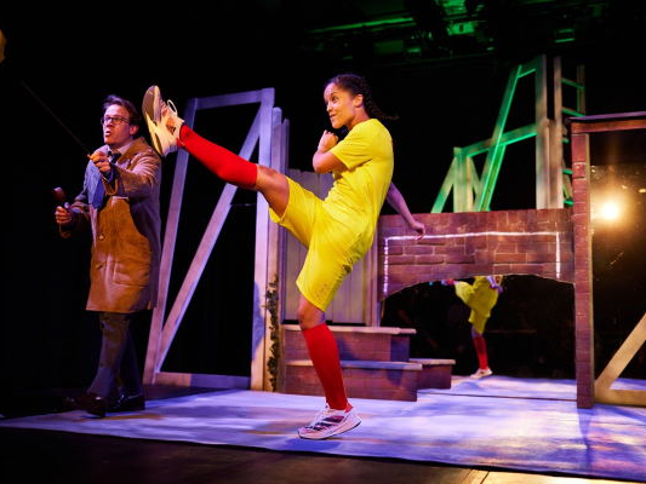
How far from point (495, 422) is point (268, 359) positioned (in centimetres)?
243

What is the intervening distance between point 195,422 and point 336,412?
858 millimetres

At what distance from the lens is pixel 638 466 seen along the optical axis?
8.11ft

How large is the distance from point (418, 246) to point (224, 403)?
7.30 feet

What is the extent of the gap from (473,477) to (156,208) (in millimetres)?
2504

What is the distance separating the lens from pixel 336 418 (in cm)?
299

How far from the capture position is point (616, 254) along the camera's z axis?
22.0 feet

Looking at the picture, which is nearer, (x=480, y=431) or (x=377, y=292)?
(x=480, y=431)

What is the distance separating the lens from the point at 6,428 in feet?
9.78

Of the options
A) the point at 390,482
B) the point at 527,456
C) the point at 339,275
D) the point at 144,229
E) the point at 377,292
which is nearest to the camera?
the point at 390,482

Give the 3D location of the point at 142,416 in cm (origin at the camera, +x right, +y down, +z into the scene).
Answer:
(-104, 101, 356)

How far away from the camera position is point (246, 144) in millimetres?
6055

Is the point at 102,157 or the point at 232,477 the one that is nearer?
the point at 232,477

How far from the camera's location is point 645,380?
22.1ft

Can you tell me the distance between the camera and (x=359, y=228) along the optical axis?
121 inches

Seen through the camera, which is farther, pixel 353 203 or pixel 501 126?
pixel 501 126

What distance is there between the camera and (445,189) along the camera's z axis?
7.93 m

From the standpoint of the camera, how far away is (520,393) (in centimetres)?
561

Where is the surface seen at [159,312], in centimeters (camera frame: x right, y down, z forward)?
(-159, 69, 602)

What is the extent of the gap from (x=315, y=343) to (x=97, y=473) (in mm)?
1184

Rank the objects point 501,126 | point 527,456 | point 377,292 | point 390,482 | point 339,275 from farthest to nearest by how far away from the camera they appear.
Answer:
point 501,126 > point 377,292 > point 339,275 > point 527,456 > point 390,482

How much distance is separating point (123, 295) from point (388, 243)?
2.79 meters

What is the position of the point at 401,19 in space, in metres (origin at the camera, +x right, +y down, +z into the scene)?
(0.96, -2.71, 7.61)
